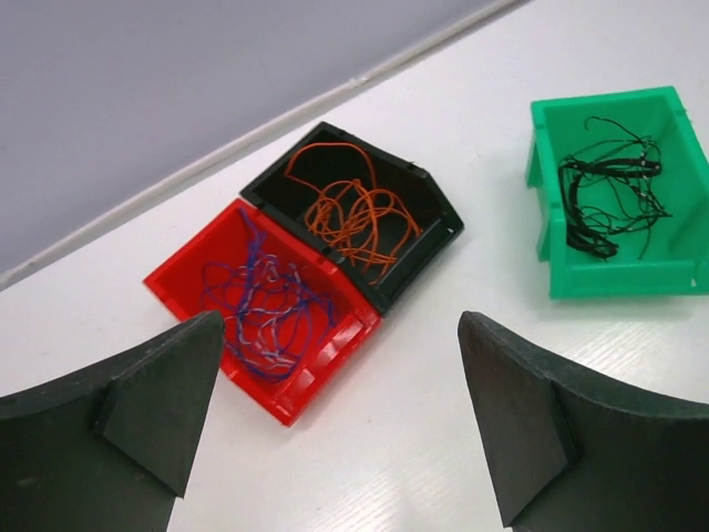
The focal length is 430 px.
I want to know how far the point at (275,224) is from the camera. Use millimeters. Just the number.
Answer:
394
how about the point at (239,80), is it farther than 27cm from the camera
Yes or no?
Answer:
yes
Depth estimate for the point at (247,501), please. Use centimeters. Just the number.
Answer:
35.0
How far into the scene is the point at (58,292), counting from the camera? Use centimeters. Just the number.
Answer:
51.8
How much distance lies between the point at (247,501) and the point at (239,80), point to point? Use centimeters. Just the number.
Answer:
47.3
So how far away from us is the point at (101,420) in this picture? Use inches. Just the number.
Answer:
3.2
